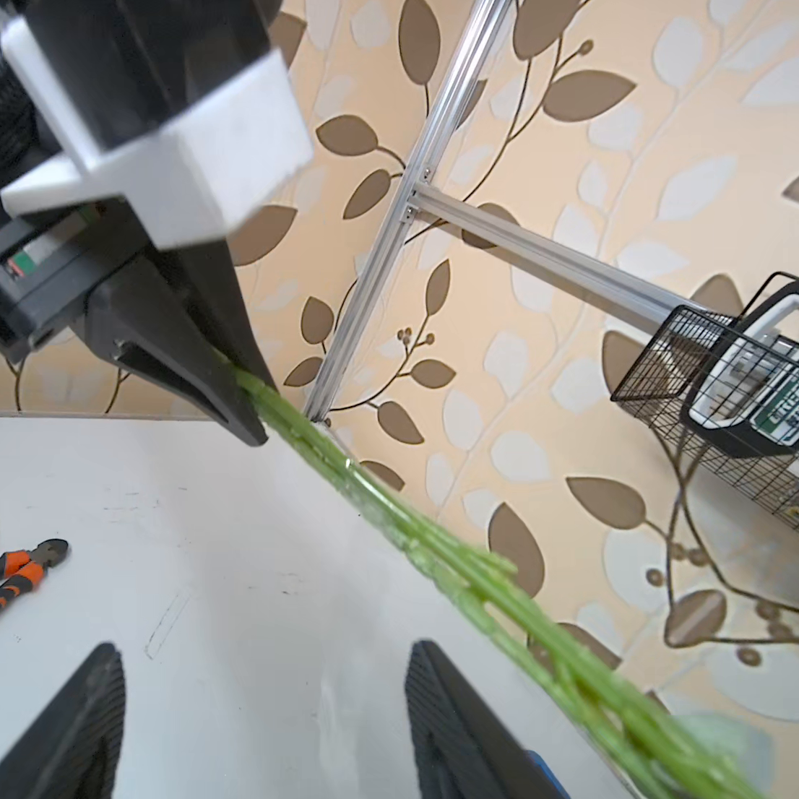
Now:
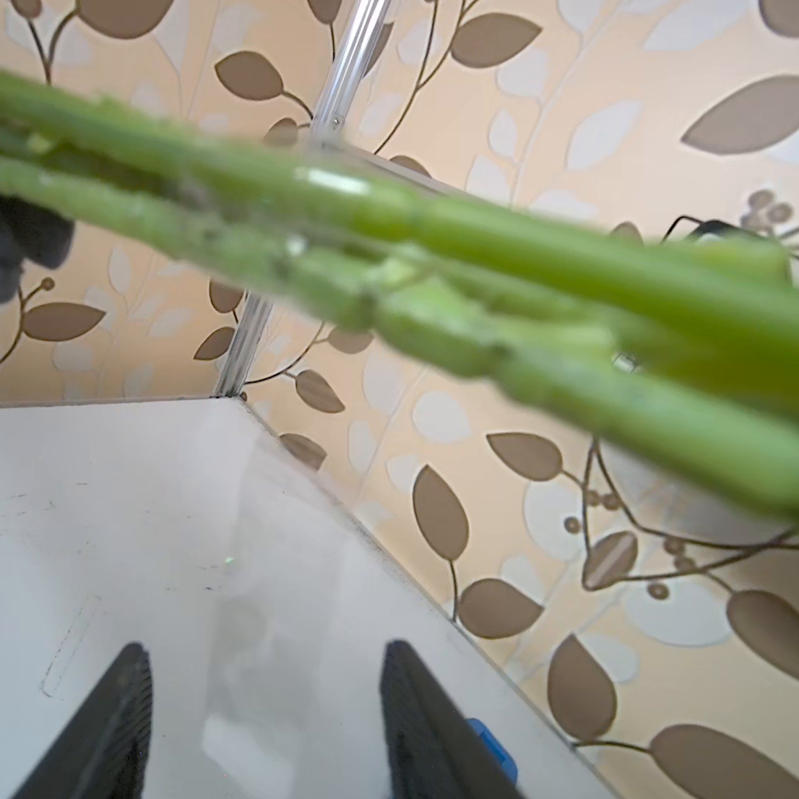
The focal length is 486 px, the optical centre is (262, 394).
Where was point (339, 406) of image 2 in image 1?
[418, 438]
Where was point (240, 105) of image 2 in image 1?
[337, 161]
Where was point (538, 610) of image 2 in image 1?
[615, 661]
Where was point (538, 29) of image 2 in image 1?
[632, 85]
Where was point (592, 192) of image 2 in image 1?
[686, 244]
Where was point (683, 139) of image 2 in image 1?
[785, 193]
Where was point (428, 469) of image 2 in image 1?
[504, 506]
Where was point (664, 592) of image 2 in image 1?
[756, 659]
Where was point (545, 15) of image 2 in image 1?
[639, 72]
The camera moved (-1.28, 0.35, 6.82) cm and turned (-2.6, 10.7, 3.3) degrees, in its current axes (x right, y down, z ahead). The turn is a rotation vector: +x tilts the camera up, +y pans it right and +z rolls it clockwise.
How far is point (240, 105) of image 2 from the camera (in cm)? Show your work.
In image 1: (337, 161)
Lens distortion: small, but non-square pixels can throw off triangulation
Depth ≈ 69.3 cm
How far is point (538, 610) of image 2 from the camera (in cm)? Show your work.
In image 1: (615, 661)
Lens distortion: small, but non-square pixels can throw off triangulation
Depth ≈ 56.0 cm
